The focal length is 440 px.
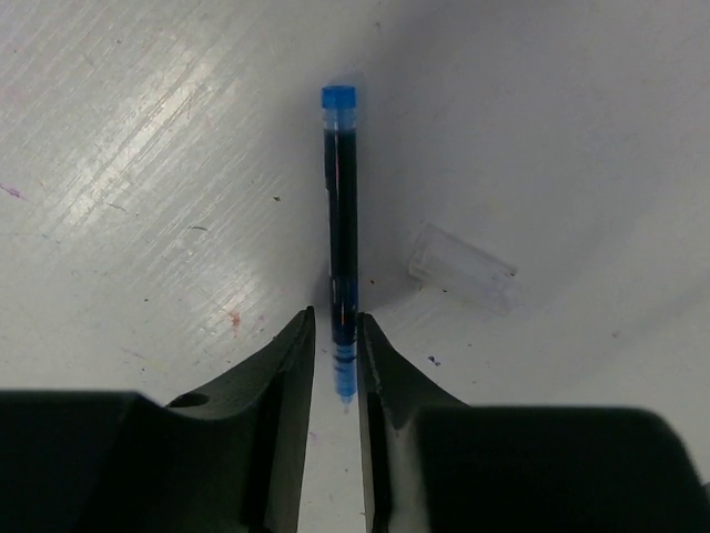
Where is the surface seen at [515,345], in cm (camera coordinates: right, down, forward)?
(6.4, 3.0, 17.2)

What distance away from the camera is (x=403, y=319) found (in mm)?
160

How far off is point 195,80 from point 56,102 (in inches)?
1.51

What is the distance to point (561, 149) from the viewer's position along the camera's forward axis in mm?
134

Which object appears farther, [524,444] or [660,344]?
[660,344]

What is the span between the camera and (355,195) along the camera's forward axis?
133 millimetres

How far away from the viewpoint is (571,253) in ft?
0.500

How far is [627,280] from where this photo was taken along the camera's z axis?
0.160m

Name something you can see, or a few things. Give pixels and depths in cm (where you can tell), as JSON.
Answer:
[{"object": "blue pen", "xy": [342, 222], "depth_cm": 13.5}, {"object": "white counter", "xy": [134, 167], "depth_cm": 12.6}, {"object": "clear pen cap", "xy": [460, 268]}]

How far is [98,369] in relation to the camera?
0.527 feet

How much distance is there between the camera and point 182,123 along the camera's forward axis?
12.1 cm

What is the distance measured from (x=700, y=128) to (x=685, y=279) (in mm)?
58

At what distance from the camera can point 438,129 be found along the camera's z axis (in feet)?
0.419

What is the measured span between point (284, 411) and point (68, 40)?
10.7cm

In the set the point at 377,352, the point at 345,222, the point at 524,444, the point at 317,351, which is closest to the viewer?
the point at 524,444

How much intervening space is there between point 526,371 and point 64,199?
177 mm

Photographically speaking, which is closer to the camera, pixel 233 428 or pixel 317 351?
pixel 233 428

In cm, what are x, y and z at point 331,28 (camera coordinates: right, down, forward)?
(-0.6, -6.3, 11.2)
